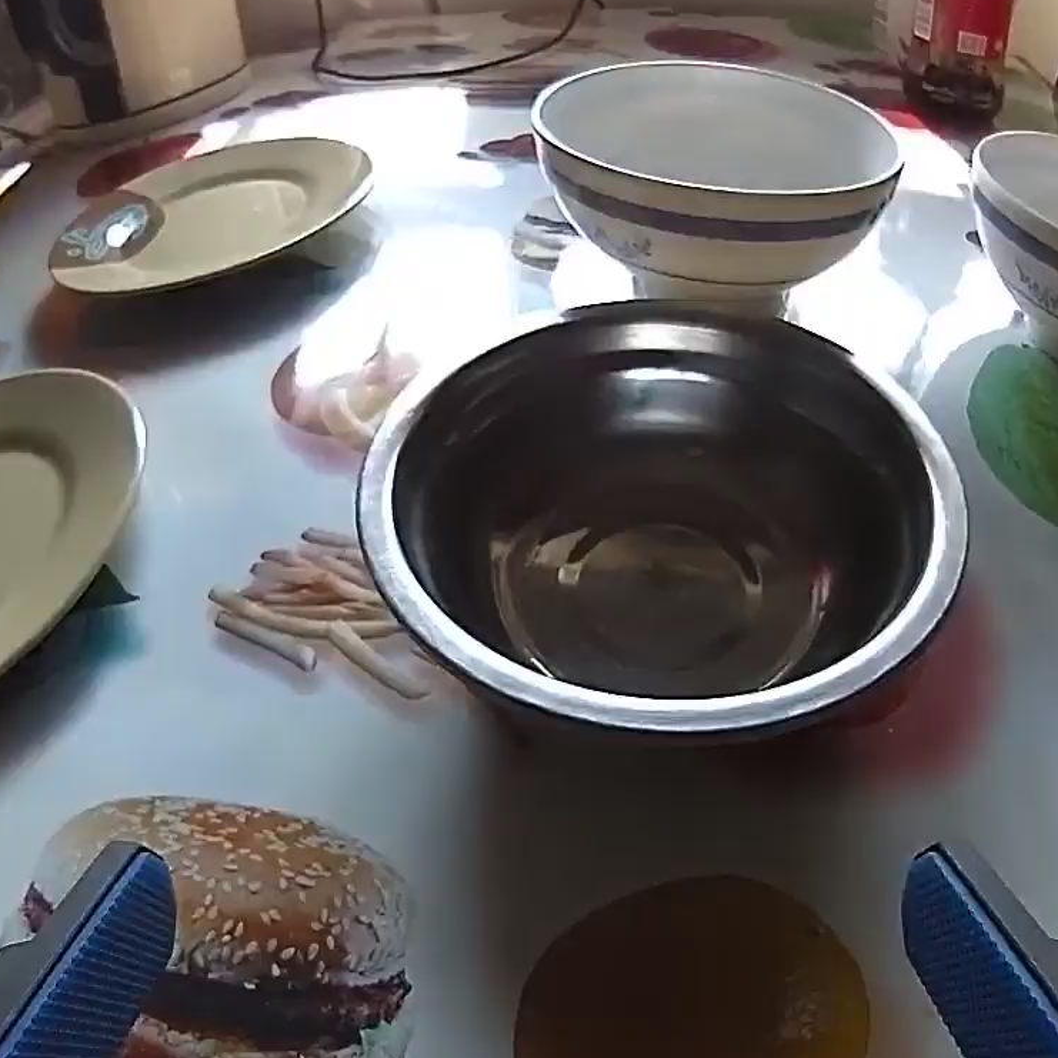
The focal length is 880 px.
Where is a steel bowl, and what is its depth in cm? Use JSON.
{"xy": [664, 519], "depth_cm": 21.7}
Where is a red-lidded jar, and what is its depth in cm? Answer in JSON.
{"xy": [968, 3], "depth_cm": 36.5}
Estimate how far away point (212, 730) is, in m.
0.191
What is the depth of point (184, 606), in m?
0.216
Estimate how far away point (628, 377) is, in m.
0.219
